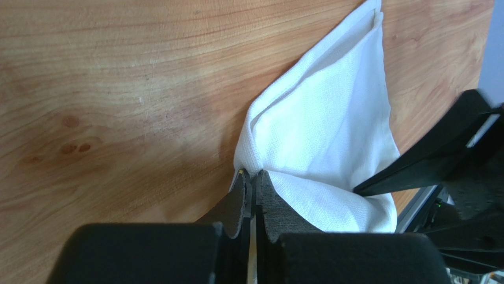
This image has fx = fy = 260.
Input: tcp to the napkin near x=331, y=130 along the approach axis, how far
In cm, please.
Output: Looks like 6.0cm.
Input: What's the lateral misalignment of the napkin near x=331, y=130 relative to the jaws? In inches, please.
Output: Best guess: 2.4in right.
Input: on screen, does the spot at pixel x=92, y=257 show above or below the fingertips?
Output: In the frame, the spot at pixel x=92, y=257 is below the fingertips.
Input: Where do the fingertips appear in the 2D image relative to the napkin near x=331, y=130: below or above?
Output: In the 2D image, the fingertips are below the napkin near x=331, y=130.
